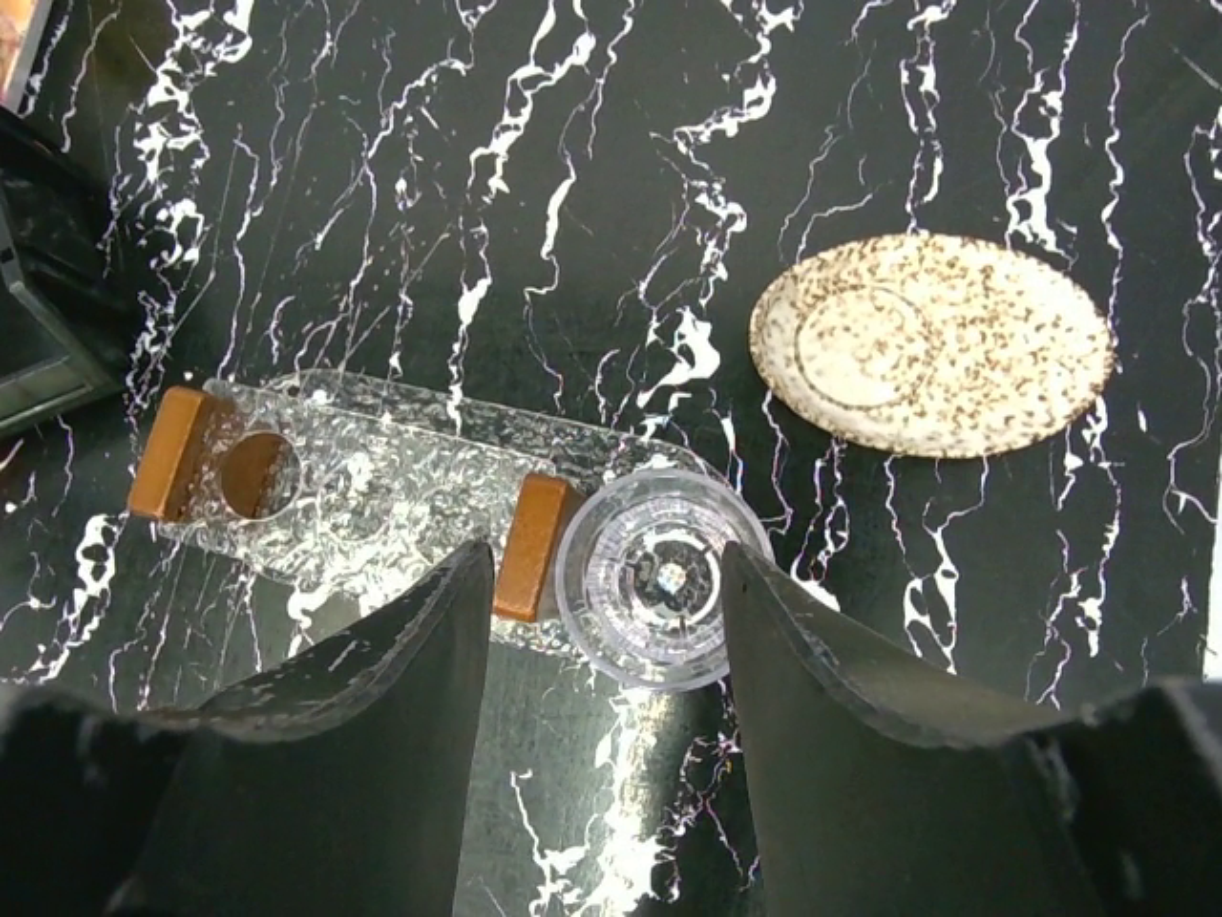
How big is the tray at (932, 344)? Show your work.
Real span ≈ 17.6 cm
Edges: (749, 323), (1111, 368)
Apparent span = √((1111 - 749)² + (368 - 323)²) = 365 px
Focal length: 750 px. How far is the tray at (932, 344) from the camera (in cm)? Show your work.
Distance = focal length × real span / apparent span = 750 × 17.6 / 365 = 36.2 cm
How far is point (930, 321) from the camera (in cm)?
37.6
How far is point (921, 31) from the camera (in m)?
0.409
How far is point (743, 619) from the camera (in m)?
0.123
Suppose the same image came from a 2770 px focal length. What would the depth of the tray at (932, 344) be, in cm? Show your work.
Distance = focal length × real span / apparent span = 2770 × 17.6 / 365 = 133.6 cm
